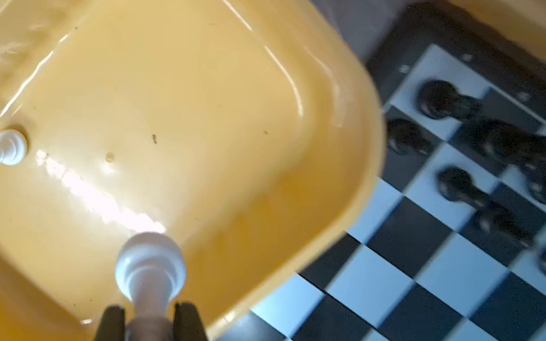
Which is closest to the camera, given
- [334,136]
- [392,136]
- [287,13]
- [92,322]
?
[287,13]

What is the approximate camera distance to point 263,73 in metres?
0.226

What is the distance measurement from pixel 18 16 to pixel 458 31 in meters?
0.209

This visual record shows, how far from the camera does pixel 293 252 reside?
191 mm

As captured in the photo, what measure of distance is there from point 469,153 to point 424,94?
37 millimetres

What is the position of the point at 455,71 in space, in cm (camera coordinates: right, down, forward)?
(8.4, -4.7, 22.8)

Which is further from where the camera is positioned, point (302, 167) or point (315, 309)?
point (315, 309)

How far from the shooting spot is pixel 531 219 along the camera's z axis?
0.256m

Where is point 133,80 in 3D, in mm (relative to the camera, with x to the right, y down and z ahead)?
(-77, -46, 215)

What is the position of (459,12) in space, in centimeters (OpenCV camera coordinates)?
(8.8, -7.5, 22.9)

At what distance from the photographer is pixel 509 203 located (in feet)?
0.827

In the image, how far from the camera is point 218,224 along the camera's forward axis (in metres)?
0.245

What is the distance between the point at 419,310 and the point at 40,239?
0.215 m

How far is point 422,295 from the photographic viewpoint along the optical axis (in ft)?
0.857

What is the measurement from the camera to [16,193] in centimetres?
22.4

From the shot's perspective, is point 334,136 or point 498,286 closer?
point 334,136

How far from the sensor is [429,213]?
9.77 inches

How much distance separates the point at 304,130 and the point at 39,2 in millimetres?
150

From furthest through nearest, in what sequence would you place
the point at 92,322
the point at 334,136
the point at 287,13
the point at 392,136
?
the point at 92,322 > the point at 392,136 > the point at 334,136 > the point at 287,13

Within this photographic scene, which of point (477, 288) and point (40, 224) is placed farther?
point (477, 288)

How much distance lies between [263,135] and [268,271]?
73mm

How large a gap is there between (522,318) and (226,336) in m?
0.150

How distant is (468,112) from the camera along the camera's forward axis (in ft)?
0.716
